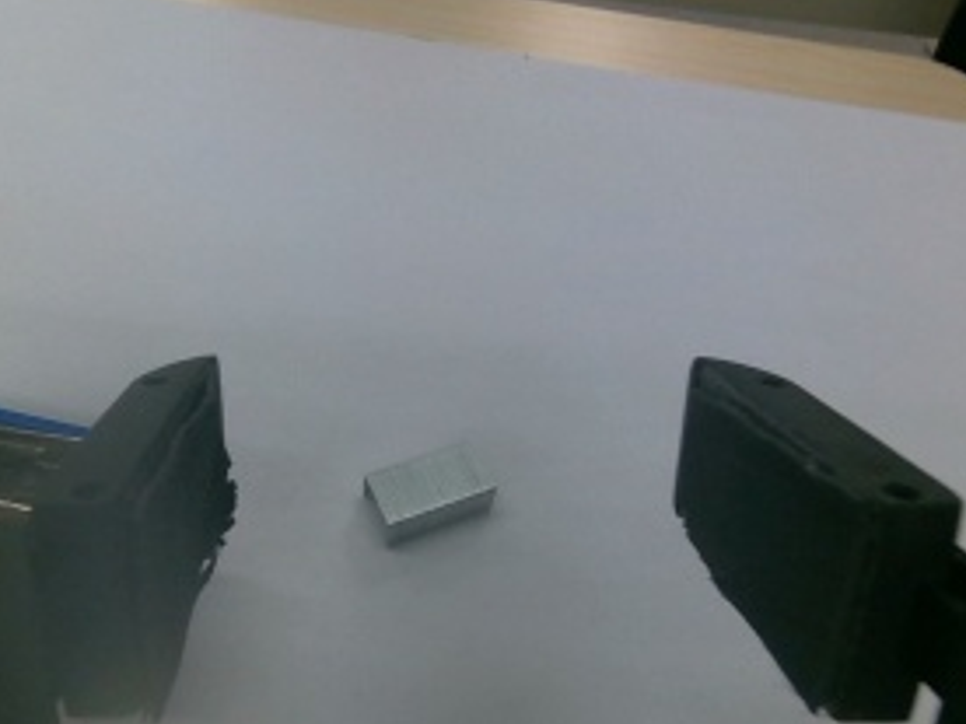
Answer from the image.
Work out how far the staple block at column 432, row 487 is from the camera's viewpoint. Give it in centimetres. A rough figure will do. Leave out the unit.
15
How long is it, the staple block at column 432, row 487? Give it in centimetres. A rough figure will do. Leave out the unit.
2
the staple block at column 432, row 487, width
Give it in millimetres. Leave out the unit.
15
